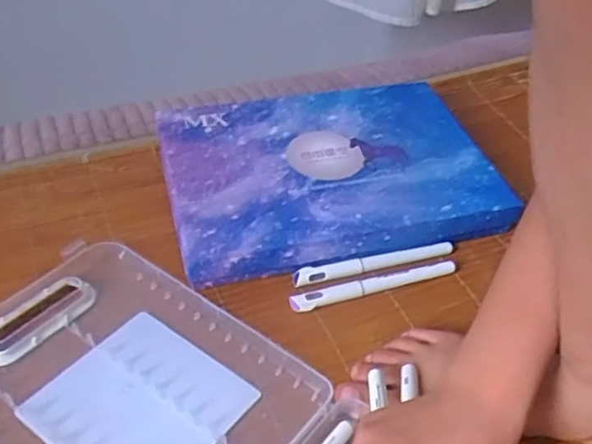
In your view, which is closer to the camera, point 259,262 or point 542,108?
point 542,108

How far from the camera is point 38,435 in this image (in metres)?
0.365

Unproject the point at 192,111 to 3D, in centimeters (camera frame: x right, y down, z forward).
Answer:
(-9.3, -10.0, 55.5)

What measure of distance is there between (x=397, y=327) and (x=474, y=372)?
5.58 inches

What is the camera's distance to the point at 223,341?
42.2 centimetres

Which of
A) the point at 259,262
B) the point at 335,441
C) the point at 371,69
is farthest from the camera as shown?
the point at 371,69

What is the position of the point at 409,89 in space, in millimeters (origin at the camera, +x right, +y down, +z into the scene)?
(111, -130, 596)

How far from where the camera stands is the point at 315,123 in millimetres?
554

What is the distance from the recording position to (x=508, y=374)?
0.968 ft

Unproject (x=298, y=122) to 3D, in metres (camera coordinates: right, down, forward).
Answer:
(0.002, -0.090, 0.555)

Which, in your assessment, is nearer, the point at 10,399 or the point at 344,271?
the point at 10,399

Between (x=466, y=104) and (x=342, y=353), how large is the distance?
344mm

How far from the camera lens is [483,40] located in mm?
740

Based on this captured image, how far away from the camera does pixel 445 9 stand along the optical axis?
3.321 ft

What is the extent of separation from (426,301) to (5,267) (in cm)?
32.2

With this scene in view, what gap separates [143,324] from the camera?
42.8 centimetres

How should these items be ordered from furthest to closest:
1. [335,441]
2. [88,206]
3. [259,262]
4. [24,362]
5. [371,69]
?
[371,69] → [88,206] → [259,262] → [24,362] → [335,441]

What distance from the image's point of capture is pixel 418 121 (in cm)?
56.3

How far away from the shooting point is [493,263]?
0.489 m

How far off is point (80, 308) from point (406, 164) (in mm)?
282

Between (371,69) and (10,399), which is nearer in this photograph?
(10,399)

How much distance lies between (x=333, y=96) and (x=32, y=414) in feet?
1.214

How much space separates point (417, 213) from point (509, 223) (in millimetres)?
86
